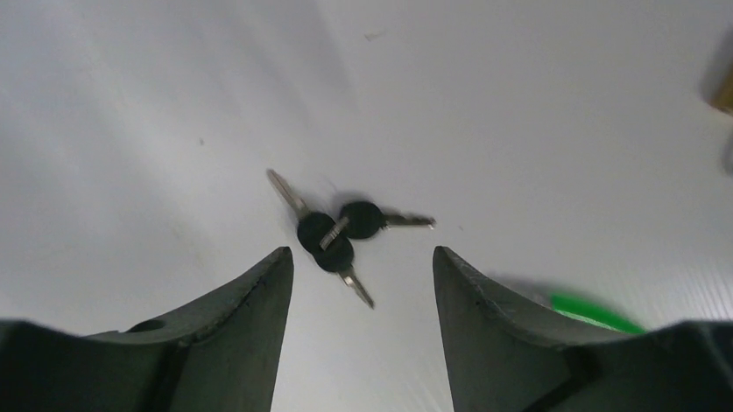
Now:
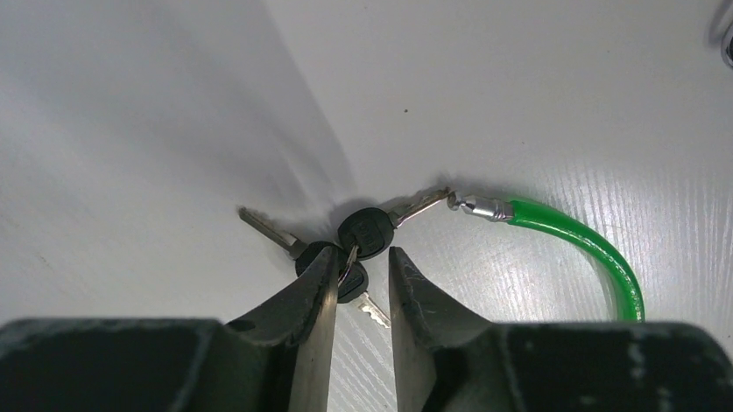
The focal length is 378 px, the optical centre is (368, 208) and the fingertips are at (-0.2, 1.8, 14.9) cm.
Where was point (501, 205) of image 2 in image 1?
[540, 297]
